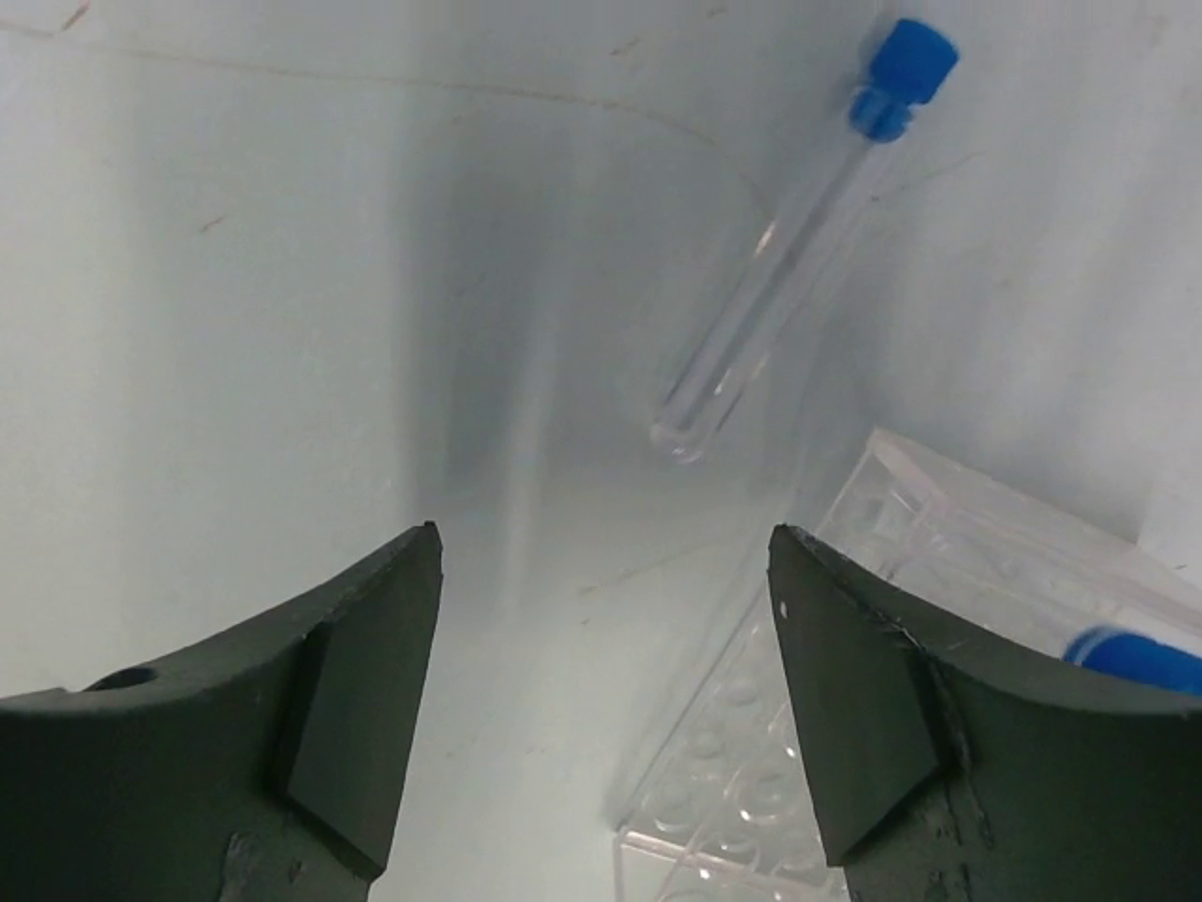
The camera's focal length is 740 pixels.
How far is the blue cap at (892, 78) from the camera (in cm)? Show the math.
Physical size ≈ 1.2 cm
Opposite edges: (872, 64), (926, 101)
Size in the image = √((926 - 872)² + (101 - 64)²) = 65 px
Distance = focal length × physical size / size in the image = 740 × 1.2 / 65 = 13.7 cm
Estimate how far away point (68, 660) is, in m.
0.174
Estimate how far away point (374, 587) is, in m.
0.108
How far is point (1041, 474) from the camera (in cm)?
16.2
